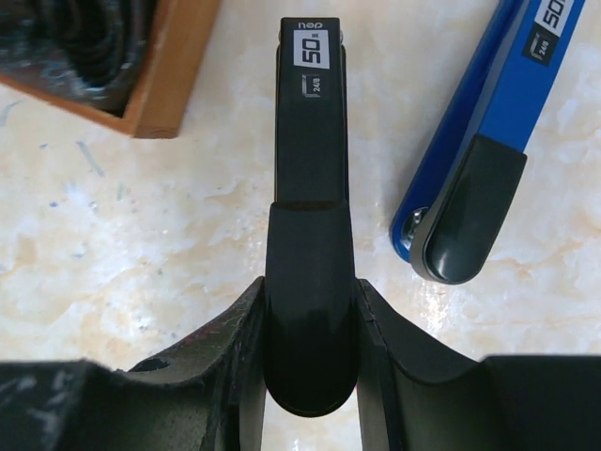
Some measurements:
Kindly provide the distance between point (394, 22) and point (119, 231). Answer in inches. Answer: About 7.9 inches, straight-line.
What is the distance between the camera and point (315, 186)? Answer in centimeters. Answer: I'd estimate 13.3 centimeters.
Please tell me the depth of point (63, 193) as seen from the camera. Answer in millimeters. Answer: 255 millimeters from the camera.
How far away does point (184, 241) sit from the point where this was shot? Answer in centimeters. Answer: The depth is 25.1 centimeters.
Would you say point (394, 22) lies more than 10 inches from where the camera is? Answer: Nope
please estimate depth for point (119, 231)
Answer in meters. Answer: I'd say 0.256 meters.
